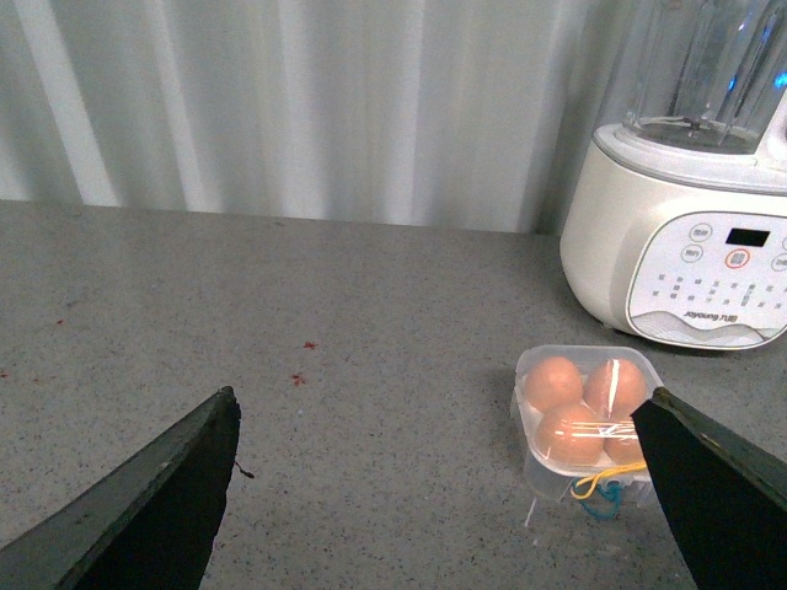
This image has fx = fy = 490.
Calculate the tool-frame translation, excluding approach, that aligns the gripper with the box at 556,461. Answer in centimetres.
right 9.8 cm, down 18.0 cm
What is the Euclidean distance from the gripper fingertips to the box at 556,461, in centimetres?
25.2 cm
